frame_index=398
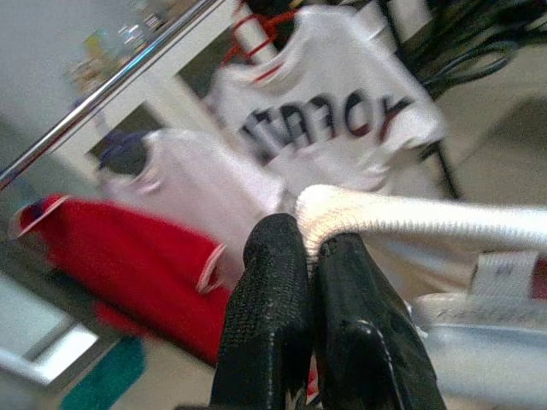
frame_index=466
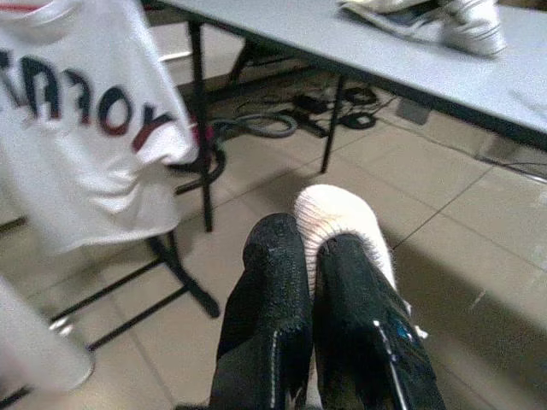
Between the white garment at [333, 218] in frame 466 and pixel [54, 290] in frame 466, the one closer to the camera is the white garment at [333, 218] in frame 466.
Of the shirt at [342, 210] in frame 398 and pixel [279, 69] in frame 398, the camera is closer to the shirt at [342, 210] in frame 398.
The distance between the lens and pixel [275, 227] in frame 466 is 0.081 m.
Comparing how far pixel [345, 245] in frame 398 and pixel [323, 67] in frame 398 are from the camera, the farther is pixel [323, 67] in frame 398.
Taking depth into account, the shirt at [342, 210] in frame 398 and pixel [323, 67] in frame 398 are 0.592 m apart.
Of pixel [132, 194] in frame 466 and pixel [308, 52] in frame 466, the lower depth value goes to pixel [308, 52] in frame 466.
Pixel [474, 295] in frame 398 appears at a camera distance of 0.102 m.
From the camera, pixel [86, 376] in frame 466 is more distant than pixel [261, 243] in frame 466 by 0.719 m.
